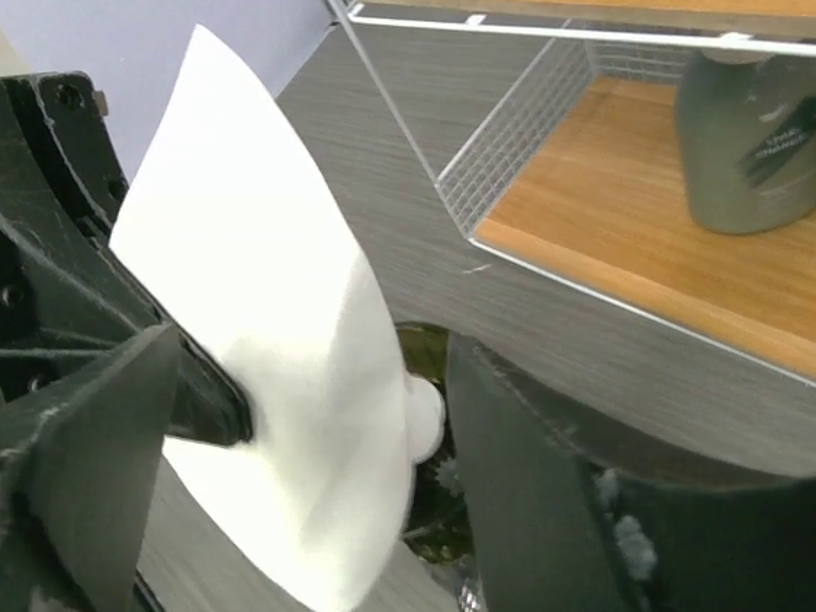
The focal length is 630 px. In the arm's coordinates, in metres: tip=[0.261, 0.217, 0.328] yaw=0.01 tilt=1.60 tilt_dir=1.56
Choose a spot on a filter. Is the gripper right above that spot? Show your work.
Filter: at (283, 344)
Where the gripper would land: (308, 344)
Gap right in the picture ≈ -0.006 m
Gap up in the picture ≈ 0.001 m
Picture right, in the arm's axes = (cos(yaw), sin(yaw)) = (cos(0.01), sin(0.01)) = (1.000, 0.010)
Picture up, in the arm's axes = (-sin(yaw), cos(yaw)) = (-0.010, 1.000)
Move = gap right × picture right + gap up × picture up = -0.006 × (1.000, 0.010) + 0.001 × (-0.010, 1.000) = (-0.006, 0.001) m
New position = tip + move = (0.261, 0.217) + (-0.006, 0.001) = (0.255, 0.218) m
Length of the move = √((-0.006)² + 0.001²) = 0.006 m
Lined up (within 0.02 m)? 0.006 < 0.02, so yes
